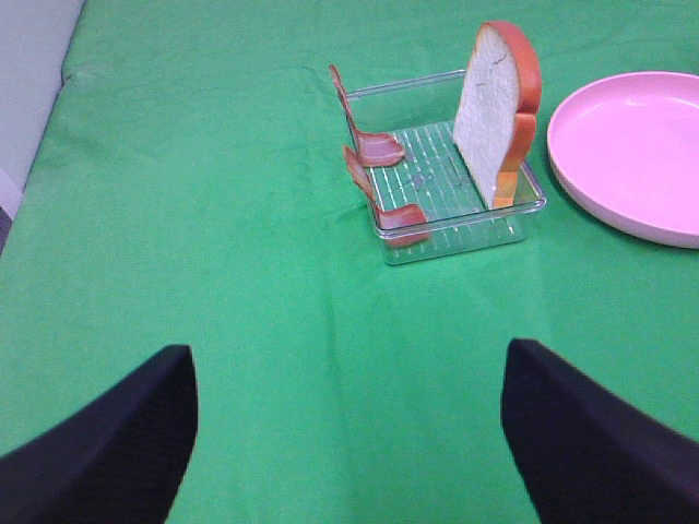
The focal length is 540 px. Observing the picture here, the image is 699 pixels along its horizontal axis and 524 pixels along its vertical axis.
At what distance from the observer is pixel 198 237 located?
488mm

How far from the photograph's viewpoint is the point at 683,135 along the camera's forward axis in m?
0.502

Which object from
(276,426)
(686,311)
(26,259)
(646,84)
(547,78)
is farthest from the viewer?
(547,78)

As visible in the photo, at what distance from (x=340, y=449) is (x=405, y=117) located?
1.106 ft

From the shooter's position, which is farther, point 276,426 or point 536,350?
point 276,426

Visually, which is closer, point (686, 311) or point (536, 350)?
point (536, 350)

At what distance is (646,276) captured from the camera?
416 millimetres

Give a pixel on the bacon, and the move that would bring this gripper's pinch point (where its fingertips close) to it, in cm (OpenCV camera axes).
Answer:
(377, 147), offset (3.0, -12.2, 41.7)

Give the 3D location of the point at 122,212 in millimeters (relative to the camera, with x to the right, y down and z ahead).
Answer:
(-215, -25, 518)

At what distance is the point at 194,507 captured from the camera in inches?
13.35

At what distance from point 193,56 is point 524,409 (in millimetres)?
683

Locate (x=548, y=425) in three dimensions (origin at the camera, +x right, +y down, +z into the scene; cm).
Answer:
(3.6, 3.4, 9.8)

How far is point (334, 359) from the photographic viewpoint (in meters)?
0.395

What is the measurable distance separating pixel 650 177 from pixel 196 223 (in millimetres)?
406

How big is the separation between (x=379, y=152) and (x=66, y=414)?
1.137ft

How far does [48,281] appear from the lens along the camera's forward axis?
47.1cm

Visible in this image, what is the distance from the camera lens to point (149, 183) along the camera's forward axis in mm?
541

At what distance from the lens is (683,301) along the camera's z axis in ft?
1.309
